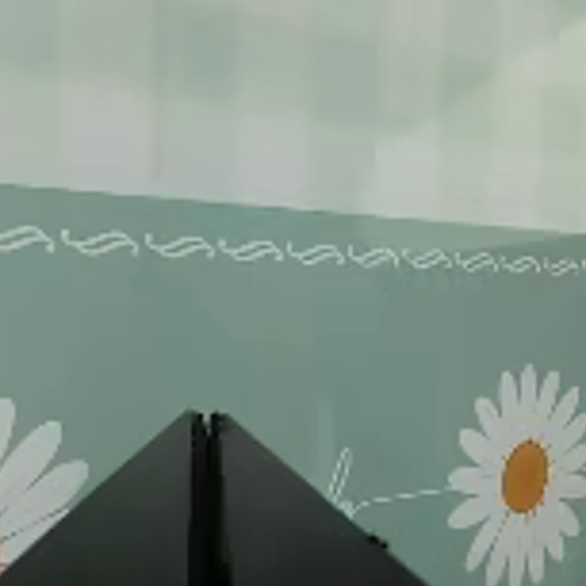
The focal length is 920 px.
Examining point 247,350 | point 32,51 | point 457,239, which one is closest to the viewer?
point 32,51

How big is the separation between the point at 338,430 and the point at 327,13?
0.600 feet

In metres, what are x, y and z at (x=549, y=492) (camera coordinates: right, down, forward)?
(0.139, 0.109, 0.511)

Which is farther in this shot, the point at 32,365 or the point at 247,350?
the point at 247,350

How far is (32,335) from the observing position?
0.321 m

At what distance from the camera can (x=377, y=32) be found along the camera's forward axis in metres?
0.420

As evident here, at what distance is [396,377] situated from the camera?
435mm

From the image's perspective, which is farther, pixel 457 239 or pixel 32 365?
pixel 457 239

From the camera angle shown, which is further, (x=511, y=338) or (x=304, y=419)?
(x=511, y=338)

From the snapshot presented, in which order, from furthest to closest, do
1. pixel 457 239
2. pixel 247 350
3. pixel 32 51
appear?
pixel 457 239 → pixel 247 350 → pixel 32 51

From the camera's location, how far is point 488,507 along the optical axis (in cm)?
47.9

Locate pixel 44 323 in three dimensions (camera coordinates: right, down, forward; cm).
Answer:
(-8.9, 1.1, 32.3)

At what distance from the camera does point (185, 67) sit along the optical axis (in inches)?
14.06

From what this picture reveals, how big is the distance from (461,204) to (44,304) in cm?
22.3

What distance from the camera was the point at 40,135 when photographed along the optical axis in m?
0.320

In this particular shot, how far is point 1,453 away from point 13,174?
3.85 inches

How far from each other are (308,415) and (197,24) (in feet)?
0.557

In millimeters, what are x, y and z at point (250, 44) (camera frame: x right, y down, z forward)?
(-17, -101, 376)

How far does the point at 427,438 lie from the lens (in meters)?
0.449

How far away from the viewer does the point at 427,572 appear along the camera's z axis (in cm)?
45.3

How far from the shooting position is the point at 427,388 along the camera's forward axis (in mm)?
447

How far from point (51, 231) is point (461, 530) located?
264 millimetres

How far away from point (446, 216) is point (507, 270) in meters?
0.053
